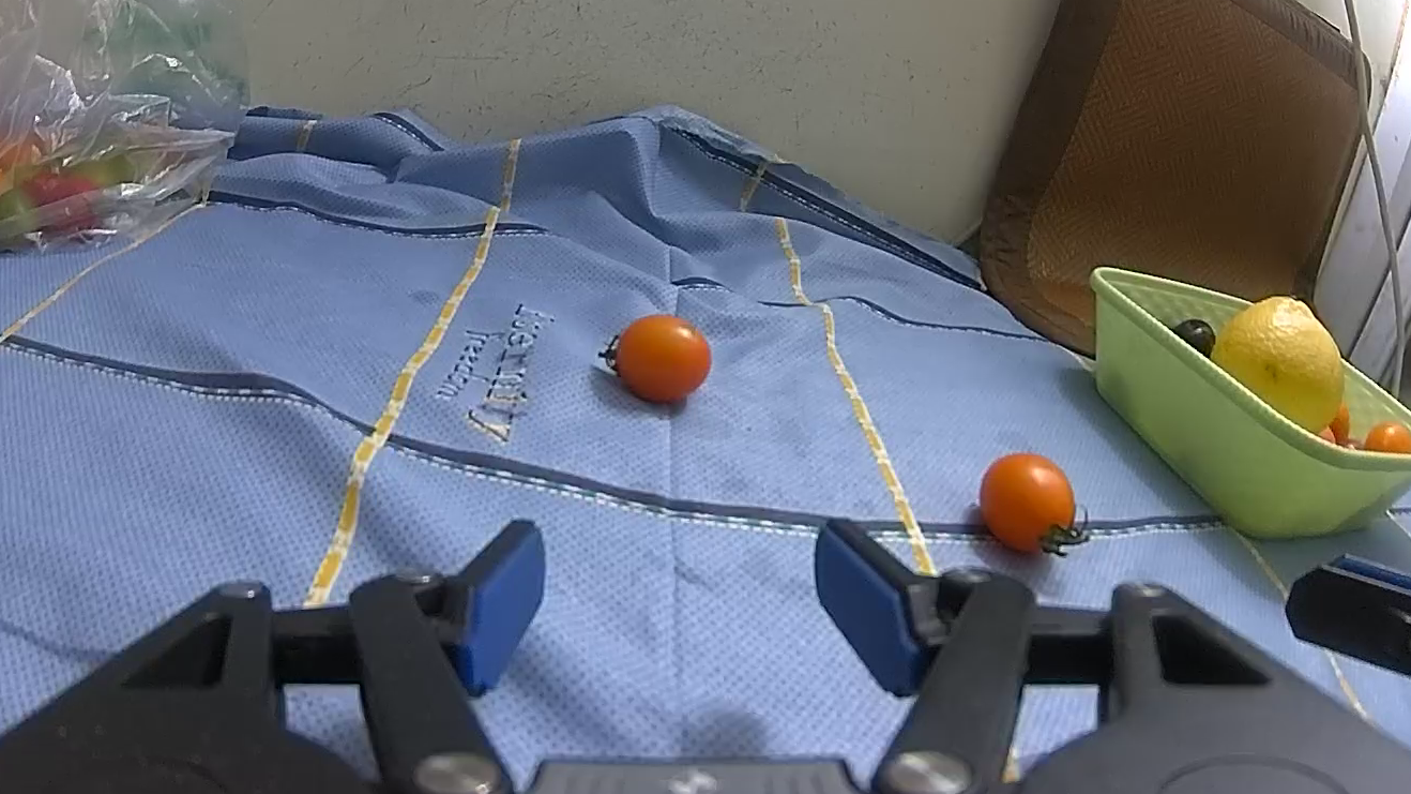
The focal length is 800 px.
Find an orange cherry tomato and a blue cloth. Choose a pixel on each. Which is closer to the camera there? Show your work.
Orange cherry tomato: at (663, 357), depth ≈ 25.5 cm
Blue cloth: at (157, 439), depth ≈ 18.7 cm
Depths: 18.7 < 25.5
Closer to the camera: blue cloth
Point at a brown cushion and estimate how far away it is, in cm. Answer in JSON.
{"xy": [1186, 120], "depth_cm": 46.1}
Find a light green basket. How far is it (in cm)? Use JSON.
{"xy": [1270, 478], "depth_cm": 24.3}
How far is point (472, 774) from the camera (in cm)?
6.0
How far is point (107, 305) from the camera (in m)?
0.233
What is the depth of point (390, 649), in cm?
7.9
